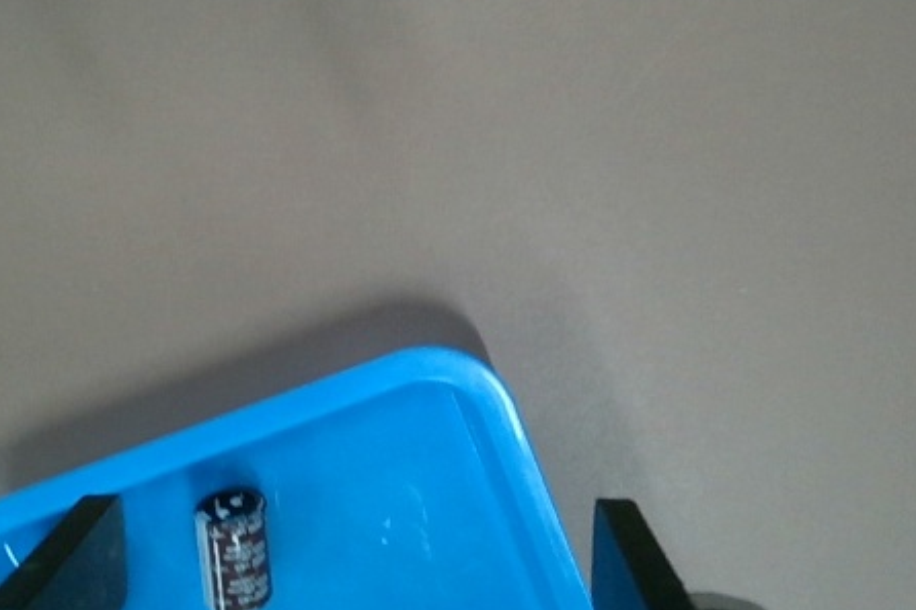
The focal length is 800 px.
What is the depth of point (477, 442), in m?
0.347
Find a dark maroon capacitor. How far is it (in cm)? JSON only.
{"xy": [231, 518], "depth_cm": 32.7}
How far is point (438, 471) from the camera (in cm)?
35.1
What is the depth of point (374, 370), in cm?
30.7
